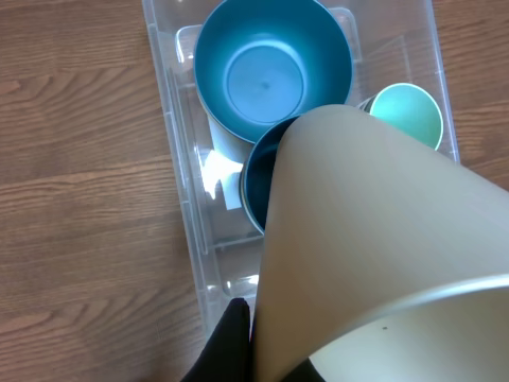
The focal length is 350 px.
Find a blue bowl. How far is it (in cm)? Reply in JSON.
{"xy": [274, 62], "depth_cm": 42.0}
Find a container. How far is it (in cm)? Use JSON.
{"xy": [387, 25], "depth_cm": 39.3}
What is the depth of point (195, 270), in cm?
32.0
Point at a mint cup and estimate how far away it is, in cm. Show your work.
Location: (403, 106)
Opposite edges: (380, 92), (442, 126)
Size in the image = sqrt((442 - 380)**2 + (126 - 92)**2) = 71 px
Real size ~ 6.7 cm
Depth = focal length * real size / size in the image = 350 * 6.7 / 71 = 33.0 cm
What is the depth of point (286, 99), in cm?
42.2
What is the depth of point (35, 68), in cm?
42.0
